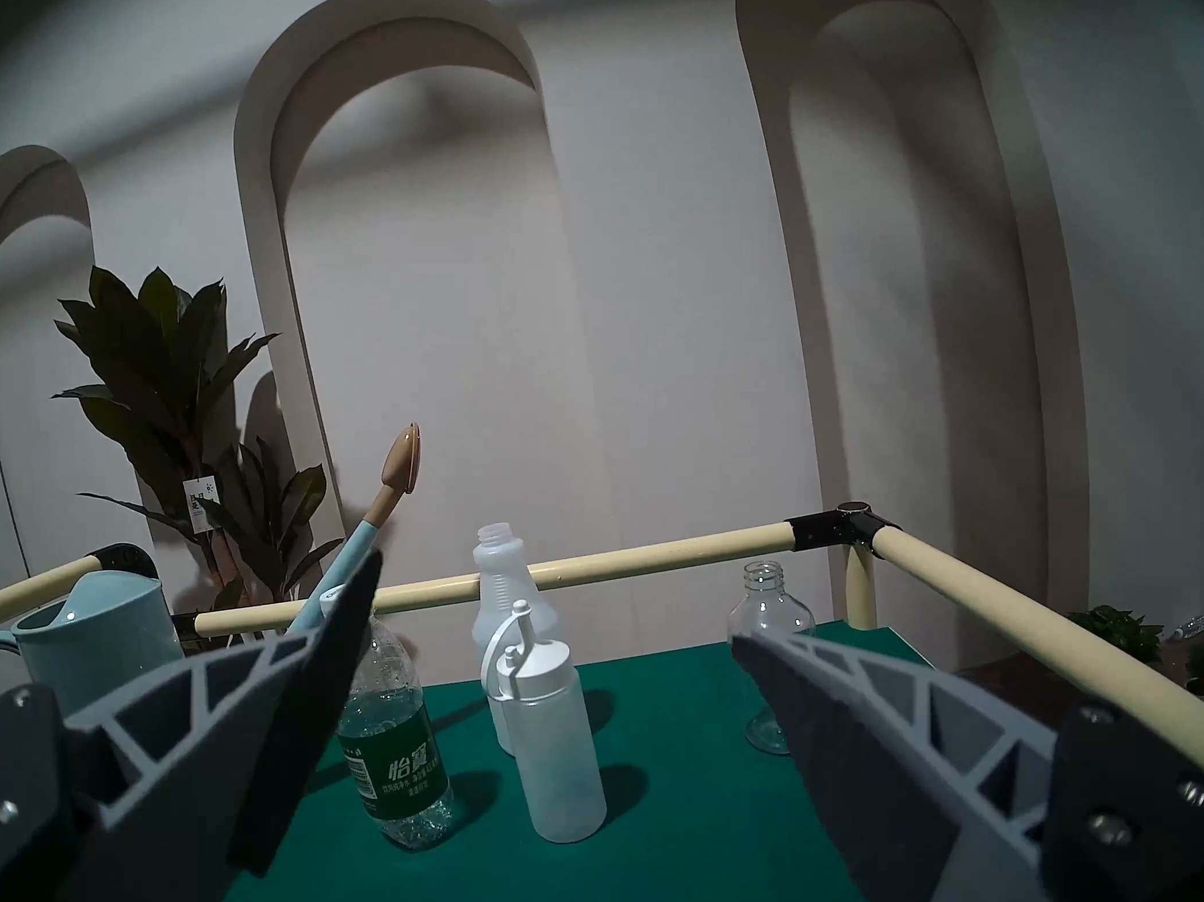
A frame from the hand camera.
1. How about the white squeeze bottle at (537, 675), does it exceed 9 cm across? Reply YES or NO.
NO.
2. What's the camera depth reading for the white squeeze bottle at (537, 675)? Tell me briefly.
The camera sees the white squeeze bottle at (537, 675) at a depth of 32.9 cm.
